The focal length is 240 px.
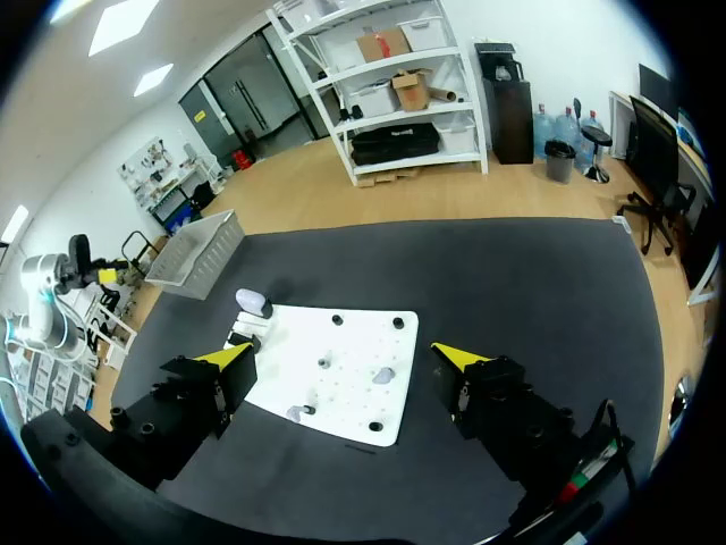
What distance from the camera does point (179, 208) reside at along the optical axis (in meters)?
3.107

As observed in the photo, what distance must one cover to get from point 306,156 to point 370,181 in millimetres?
1680

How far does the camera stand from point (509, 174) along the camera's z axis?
1470 mm

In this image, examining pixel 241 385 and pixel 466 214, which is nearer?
pixel 241 385

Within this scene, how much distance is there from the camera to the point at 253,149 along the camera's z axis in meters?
3.967

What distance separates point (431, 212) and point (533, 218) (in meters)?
1.275

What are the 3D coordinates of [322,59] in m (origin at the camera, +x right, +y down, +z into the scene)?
(-0.221, -1.714, 1.454)

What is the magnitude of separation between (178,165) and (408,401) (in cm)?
482.6

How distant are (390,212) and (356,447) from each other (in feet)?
5.241

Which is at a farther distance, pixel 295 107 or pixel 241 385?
pixel 295 107

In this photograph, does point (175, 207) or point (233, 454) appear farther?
point (175, 207)

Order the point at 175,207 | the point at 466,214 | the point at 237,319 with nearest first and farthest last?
the point at 237,319, the point at 466,214, the point at 175,207

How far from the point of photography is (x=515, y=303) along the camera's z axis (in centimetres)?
23.4

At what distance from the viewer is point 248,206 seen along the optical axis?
277.3cm

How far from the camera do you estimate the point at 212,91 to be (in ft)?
9.535

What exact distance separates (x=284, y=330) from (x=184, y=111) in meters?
5.184

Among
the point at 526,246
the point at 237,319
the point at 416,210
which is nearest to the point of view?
the point at 526,246

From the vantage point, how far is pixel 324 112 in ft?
5.288

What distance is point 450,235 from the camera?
340 mm

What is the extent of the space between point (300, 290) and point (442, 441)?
30.1 cm

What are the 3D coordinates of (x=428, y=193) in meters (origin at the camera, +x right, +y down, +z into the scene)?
(0.584, -0.526, 1.661)

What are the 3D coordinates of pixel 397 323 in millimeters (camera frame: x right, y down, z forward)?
(56, 68, 270)

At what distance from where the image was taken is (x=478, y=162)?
1.679 m
